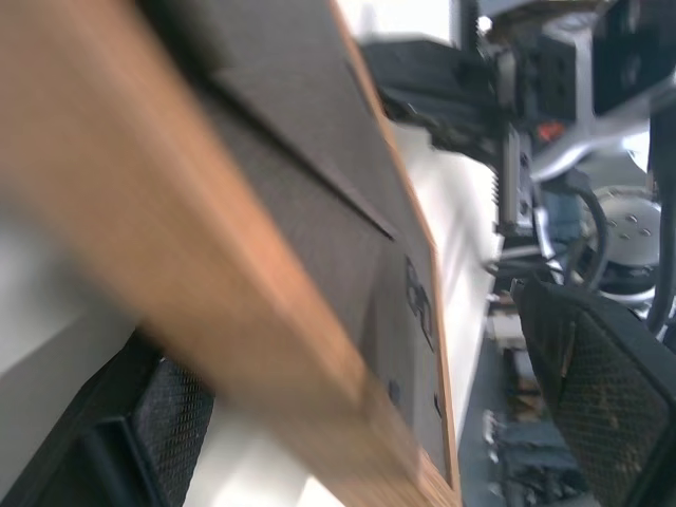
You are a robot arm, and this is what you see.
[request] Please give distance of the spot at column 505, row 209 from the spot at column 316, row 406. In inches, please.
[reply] 5.2 in
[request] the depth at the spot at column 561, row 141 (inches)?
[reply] 6.7 in
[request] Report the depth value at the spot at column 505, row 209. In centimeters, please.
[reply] 17.1 cm
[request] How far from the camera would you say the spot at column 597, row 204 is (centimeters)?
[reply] 22.9 cm
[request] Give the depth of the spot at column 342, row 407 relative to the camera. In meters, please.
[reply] 0.068 m
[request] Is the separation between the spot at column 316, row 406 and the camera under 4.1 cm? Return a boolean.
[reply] false
